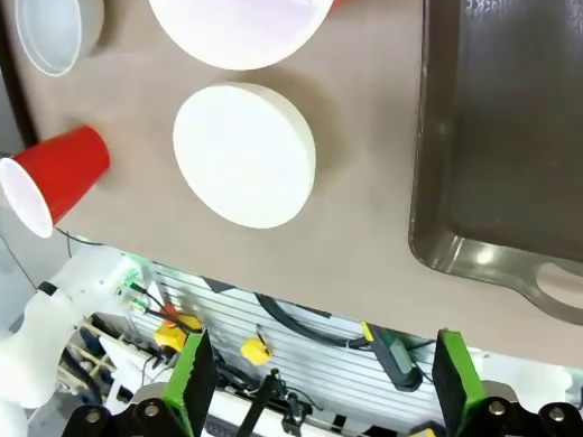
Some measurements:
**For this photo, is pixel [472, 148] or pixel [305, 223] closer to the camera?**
pixel [472, 148]

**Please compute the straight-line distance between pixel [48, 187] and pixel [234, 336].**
56.8cm

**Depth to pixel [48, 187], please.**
34.3cm

